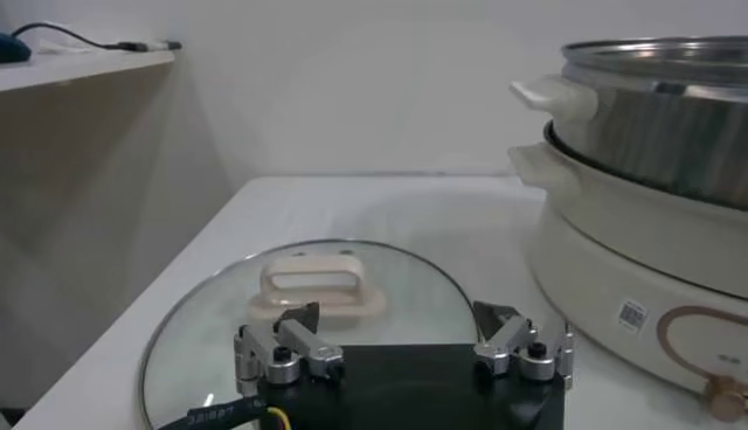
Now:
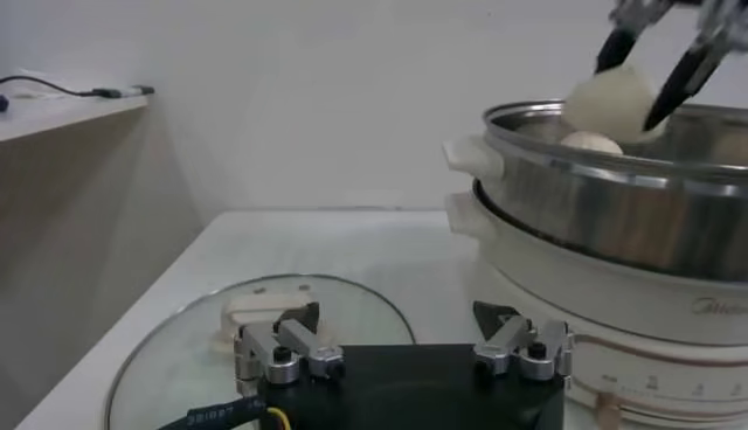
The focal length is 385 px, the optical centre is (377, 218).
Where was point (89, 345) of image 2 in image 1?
[125, 312]
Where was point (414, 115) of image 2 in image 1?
[461, 67]
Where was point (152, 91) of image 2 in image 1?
[179, 46]
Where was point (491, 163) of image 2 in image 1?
[581, 97]
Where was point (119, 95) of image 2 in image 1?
[146, 49]
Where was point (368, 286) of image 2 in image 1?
[415, 252]
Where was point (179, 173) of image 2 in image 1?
[209, 135]
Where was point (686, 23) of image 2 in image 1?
out of view
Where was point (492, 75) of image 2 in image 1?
[552, 18]
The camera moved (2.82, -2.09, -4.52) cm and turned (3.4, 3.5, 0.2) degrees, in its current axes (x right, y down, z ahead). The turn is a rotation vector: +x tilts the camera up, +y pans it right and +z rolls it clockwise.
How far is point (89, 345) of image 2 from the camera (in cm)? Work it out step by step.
Match in image 1: (125, 312)
Lens distortion: small
Corrected for the turn = (125, 312) rotated by (-3.4, -3.5, -0.2) degrees = (86, 342)
Shift in x = 86 − 89 = -3 px, too small to triangulate
Estimated depth ≈ 81.3 cm
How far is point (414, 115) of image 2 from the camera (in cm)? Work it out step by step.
Match in image 1: (461, 67)
Lens distortion: small
Corrected for the turn = (461, 67) rotated by (-3.4, -3.5, -0.2) degrees = (435, 94)
Shift in x = 435 − 414 = 21 px
Pixels from centre = 435 − 377 = 58 px
Depth = (focal length × move right − pixels from centre × move ahead) ÷ shift = (385 × 2.82 − 58 × (-4.52)) ÷ 21 = (1085.7 − (-262.16)) ÷ 21 = 1347.86 ÷ 21 = 64.2 cm
